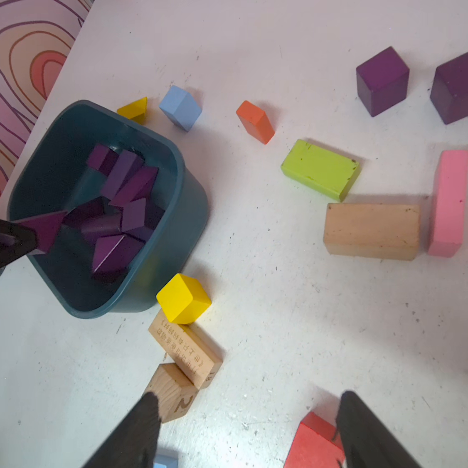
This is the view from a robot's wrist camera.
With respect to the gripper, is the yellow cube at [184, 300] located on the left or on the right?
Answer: left
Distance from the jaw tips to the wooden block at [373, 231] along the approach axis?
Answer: approx. 4.6 inches
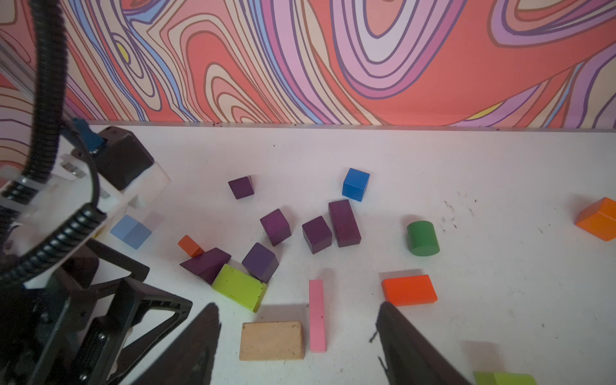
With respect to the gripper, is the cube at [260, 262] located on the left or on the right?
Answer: left
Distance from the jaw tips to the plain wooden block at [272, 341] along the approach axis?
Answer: approx. 2.6 inches
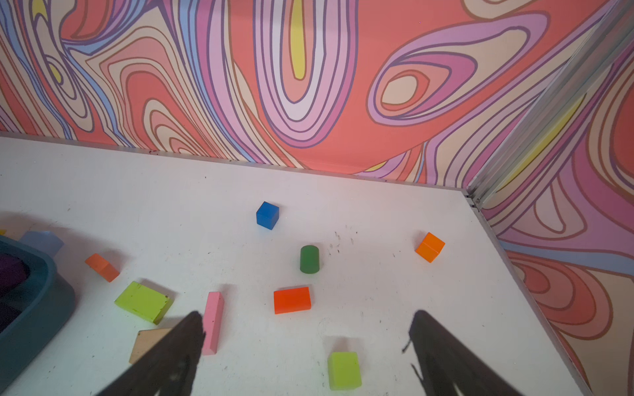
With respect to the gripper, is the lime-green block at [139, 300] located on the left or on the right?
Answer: left
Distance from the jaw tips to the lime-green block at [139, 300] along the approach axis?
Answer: approx. 5.5 inches
